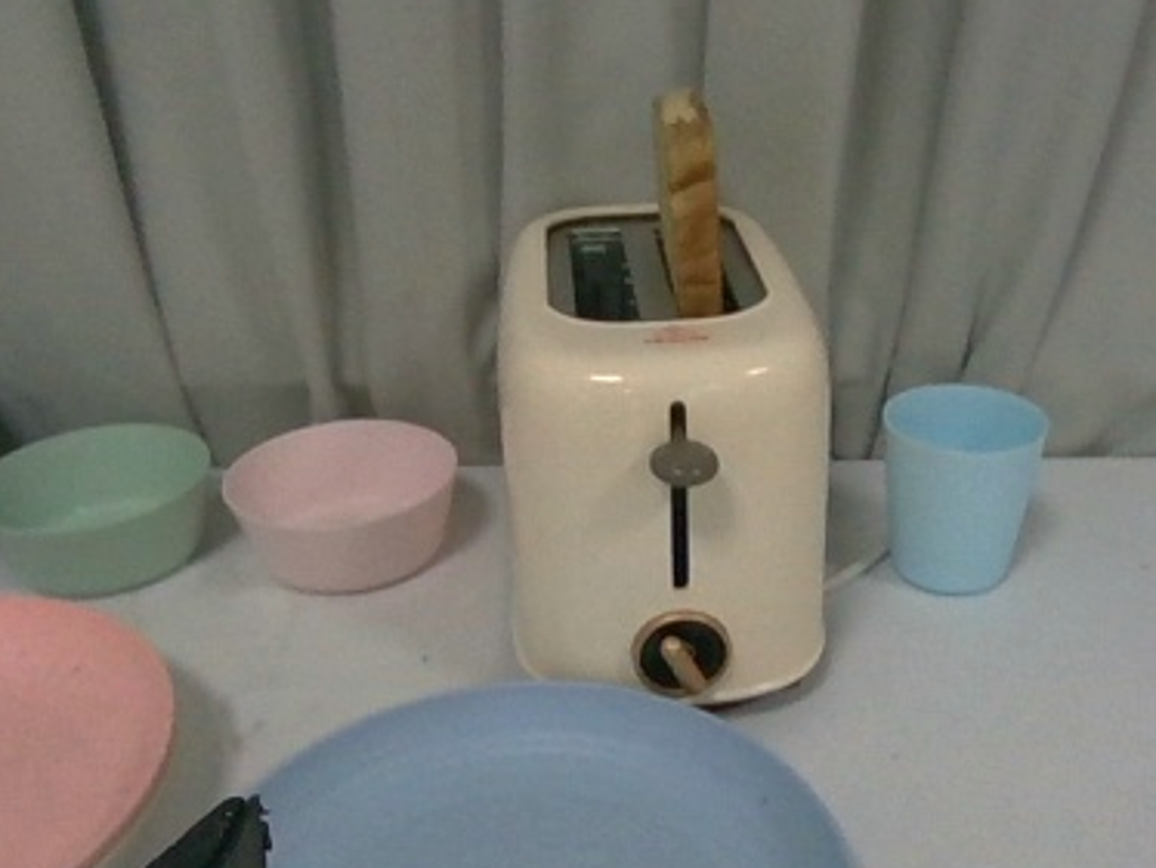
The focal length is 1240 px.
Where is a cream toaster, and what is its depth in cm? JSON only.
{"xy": [666, 437], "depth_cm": 44.6}
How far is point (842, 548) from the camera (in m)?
0.636
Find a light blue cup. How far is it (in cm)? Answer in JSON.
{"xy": [969, 467], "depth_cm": 55.5}
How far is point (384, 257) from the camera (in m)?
0.634
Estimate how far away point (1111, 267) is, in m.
0.638
